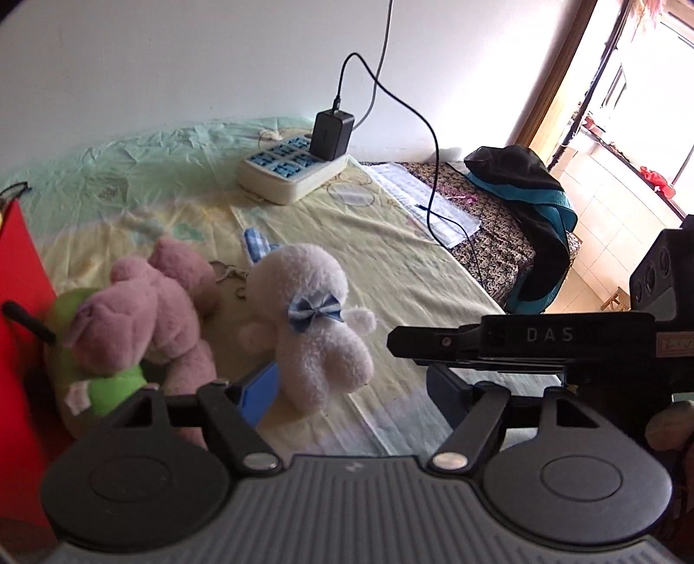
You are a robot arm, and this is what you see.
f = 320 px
Can you tell how far the point at column 463, row 21 is from the camera?
about 58 cm
Quick check: how far is the point at column 168, row 274 from the point at column 275, row 121?
about 47 cm
what depth is the point at column 83, row 346 at
about 10 cm
Tell me the distance from the viewpoint to the point at column 270, row 383.
about 12 cm
I want to know how far the point at column 600, row 288 is from the camera.
about 200 cm
